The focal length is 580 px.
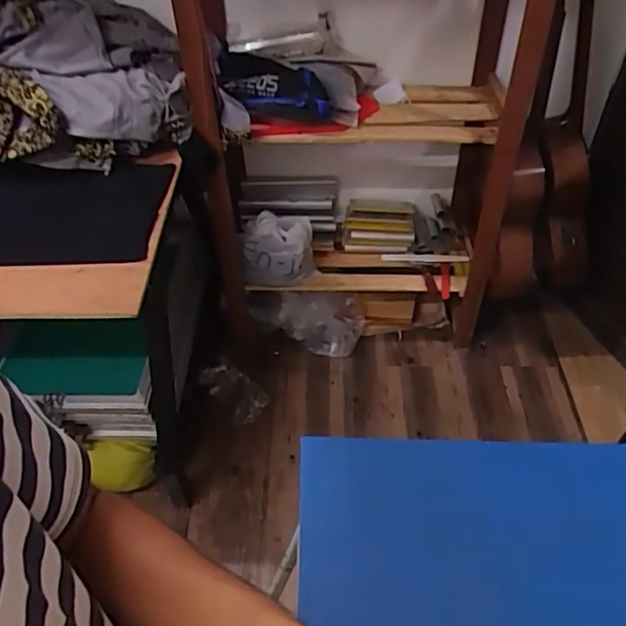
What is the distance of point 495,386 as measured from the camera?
6.422ft

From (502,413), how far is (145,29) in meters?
1.56

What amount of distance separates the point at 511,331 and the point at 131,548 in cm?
200.5

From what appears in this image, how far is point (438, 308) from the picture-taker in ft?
6.81

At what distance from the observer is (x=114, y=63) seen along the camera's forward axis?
142.5 centimetres

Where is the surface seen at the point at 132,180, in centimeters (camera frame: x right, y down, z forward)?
(-43.0, -31.6, 138.2)

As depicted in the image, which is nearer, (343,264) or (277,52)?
(277,52)

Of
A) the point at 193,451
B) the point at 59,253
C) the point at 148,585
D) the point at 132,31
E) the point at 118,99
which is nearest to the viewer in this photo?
the point at 148,585

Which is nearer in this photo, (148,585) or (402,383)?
(148,585)

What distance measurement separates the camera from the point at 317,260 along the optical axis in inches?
79.46

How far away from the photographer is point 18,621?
10.00 inches

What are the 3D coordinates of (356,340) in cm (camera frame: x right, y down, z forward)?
(15.3, 9.7, 204.5)

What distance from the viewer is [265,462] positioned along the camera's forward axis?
1753 millimetres

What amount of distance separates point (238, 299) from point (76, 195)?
2.428 feet

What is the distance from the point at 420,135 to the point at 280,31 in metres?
0.53

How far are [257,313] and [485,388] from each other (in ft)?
2.69

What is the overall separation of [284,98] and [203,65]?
222 mm

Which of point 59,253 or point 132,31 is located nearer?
point 59,253

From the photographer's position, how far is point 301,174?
1.98 meters

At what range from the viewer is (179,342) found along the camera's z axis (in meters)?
2.09

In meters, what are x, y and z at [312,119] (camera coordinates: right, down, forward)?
(-0.001, -0.501, 1.499)

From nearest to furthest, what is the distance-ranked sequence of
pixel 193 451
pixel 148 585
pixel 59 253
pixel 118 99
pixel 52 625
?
1. pixel 52 625
2. pixel 148 585
3. pixel 59 253
4. pixel 118 99
5. pixel 193 451

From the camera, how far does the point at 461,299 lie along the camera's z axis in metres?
1.97
